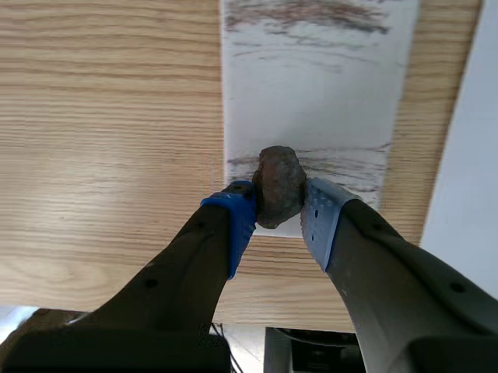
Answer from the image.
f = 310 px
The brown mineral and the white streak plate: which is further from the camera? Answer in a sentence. As for the brown mineral and the white streak plate, the farther away is the brown mineral.
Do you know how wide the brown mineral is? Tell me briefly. The brown mineral measures 21 mm across.
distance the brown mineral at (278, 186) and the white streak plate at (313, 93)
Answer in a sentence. The distance of the brown mineral from the white streak plate is about 39 mm.
